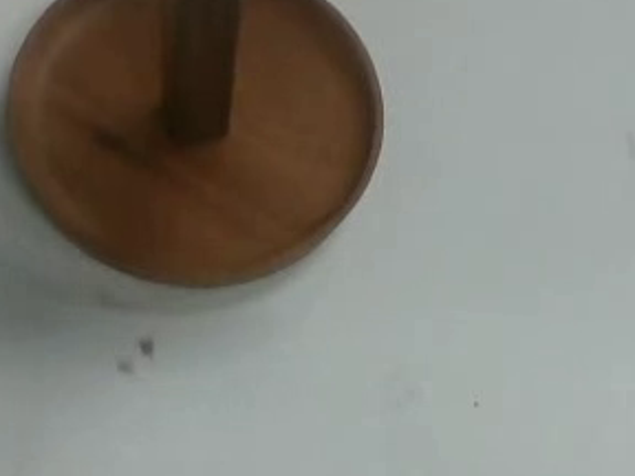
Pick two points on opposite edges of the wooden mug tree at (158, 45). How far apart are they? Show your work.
Physical span ≈ 13.5 cm
Edges: (13, 77), (332, 8)
Span in the image = √((332 - 13)² + (77 - 8)²) = 326 px
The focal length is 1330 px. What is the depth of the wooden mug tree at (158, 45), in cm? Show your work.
Depth = focal length · physical span / span in the image = 1330 · 13.5 / 326 = 55.1 cm
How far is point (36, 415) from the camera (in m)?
0.497
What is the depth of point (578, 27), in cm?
57.1
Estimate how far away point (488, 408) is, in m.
0.505
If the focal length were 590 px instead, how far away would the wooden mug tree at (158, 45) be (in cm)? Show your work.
Depth = focal length · physical span / span in the image = 590 · 13.5 / 326 = 24.4 cm
